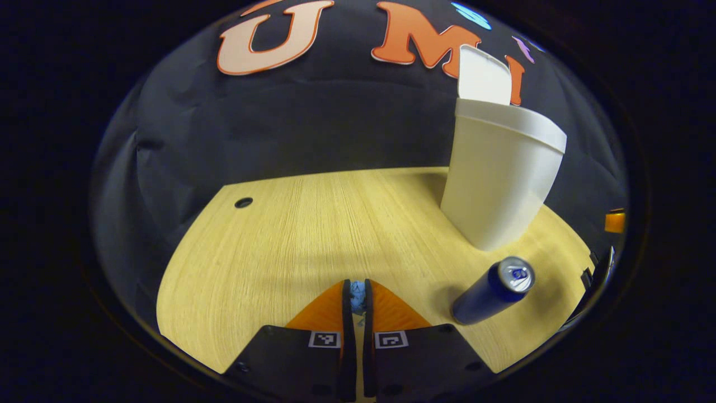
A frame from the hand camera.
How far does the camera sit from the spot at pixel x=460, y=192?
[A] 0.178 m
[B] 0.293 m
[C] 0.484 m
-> B
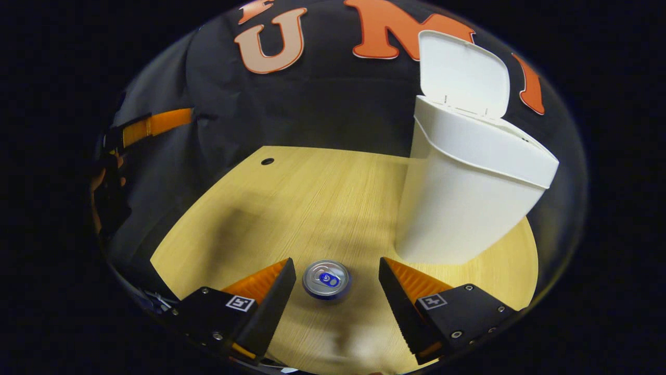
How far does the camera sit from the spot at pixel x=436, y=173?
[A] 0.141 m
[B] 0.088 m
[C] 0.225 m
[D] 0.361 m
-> A
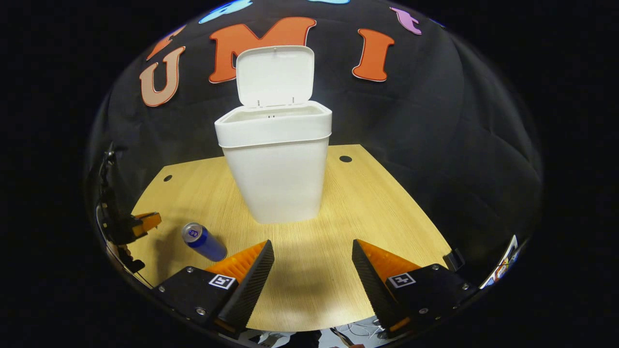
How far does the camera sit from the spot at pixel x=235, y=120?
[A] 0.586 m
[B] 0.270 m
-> B
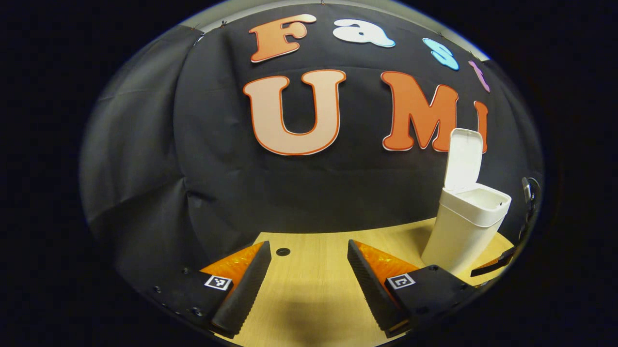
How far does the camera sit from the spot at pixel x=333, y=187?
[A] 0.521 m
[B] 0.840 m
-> A
